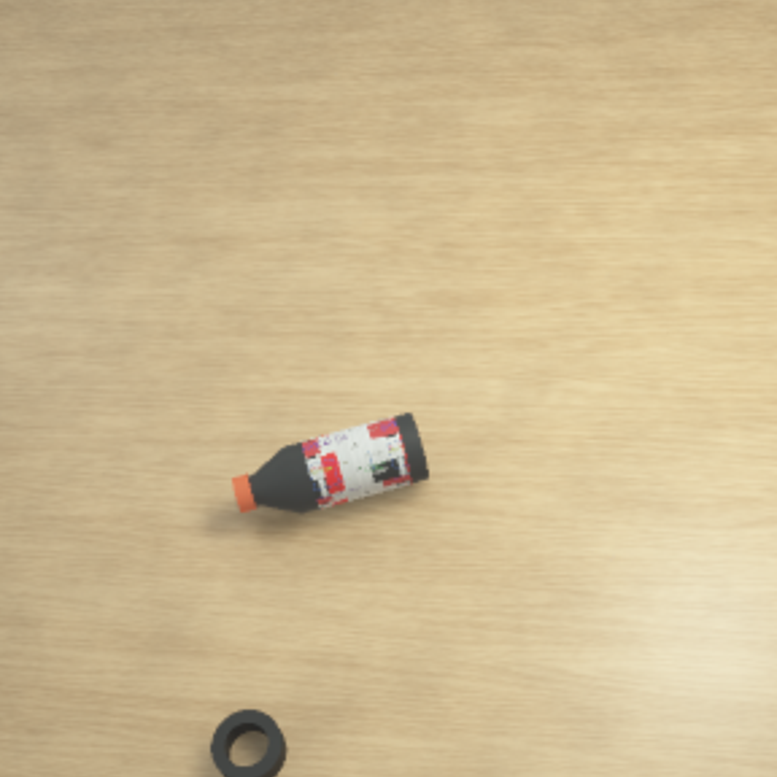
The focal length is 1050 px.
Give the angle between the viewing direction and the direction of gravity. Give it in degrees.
About 38°
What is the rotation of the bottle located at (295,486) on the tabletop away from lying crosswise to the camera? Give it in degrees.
About 15°
